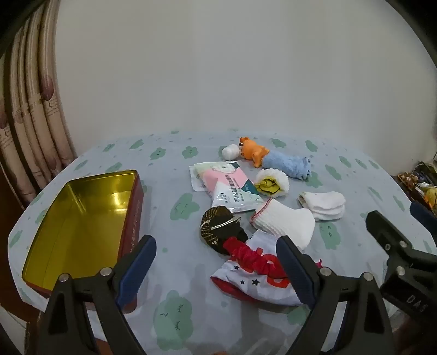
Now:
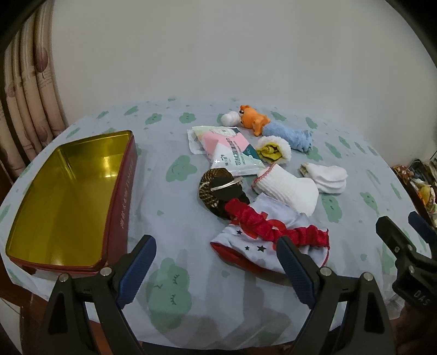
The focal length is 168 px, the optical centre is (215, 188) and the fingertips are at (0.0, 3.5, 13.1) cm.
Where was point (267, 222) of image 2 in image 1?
[262, 258]
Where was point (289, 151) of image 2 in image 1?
[287, 183]
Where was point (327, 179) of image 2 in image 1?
[325, 207]
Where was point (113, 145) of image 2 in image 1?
[120, 183]
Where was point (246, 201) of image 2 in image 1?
[243, 238]
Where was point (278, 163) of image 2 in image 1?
[276, 196]
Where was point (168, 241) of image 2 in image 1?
[172, 276]
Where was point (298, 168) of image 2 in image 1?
[296, 198]
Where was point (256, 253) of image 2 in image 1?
[250, 286]
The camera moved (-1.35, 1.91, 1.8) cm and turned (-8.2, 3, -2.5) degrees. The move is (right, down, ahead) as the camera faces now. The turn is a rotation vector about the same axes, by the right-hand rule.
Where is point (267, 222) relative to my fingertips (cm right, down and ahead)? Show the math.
In image 1: (262, 258)
Lens distortion: too large to triangulate
Depth by eye ≈ 16.4 cm
Right of the camera ≈ 5.3 cm
Down from the camera ≈ 3.5 cm
From the fingertips = (right, down, depth) - fingertips = (5.3, 3.5, 16.4) - (0.0, 3.5, 13.1) = (5.3, 0.0, 3.3) cm
Between the fingers? no
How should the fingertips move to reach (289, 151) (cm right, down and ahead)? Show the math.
In image 1: (287, 183)
Lens distortion: too large to triangulate
Depth by eye ≈ 26.0 cm
Right of the camera ≈ 12.7 cm
Down from the camera ≈ -6.2 cm
From the fingertips = (right, down, depth) - fingertips = (12.7, -6.2, 26.0) - (0.0, 3.5, 13.1) = (12.7, -9.7, 12.9) cm
Between the fingers? no
